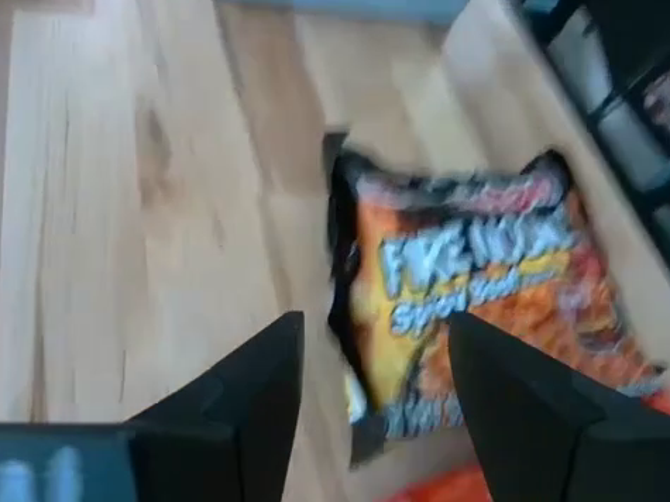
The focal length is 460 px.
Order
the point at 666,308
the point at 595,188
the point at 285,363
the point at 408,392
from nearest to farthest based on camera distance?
the point at 285,363
the point at 408,392
the point at 666,308
the point at 595,188

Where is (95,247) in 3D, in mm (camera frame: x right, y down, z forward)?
(-84, -1, 161)

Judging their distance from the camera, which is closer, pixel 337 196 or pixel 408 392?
pixel 408 392

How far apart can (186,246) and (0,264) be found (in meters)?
0.06

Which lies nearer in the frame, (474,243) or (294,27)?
(474,243)

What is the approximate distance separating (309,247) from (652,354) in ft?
0.59

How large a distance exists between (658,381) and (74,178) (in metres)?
0.24

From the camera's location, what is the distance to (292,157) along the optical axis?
21.0cm

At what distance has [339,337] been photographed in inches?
5.97

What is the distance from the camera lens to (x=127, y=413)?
13.9cm

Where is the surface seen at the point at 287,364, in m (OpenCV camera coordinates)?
(-0.008, 0.020, 0.080)

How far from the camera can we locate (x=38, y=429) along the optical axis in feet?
0.11

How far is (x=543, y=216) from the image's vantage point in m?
0.20

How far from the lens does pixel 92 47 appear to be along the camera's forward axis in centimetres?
20.2

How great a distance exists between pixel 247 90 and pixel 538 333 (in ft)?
0.55

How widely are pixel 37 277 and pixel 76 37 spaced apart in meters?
0.12

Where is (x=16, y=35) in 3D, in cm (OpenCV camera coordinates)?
(-13.4, -9.0, 19.3)

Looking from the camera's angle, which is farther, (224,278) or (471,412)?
(224,278)

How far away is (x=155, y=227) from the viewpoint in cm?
17.2

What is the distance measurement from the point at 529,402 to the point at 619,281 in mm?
211

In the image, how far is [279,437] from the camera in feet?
0.26

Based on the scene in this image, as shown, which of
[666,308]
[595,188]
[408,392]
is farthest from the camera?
[595,188]

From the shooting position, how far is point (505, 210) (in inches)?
7.44
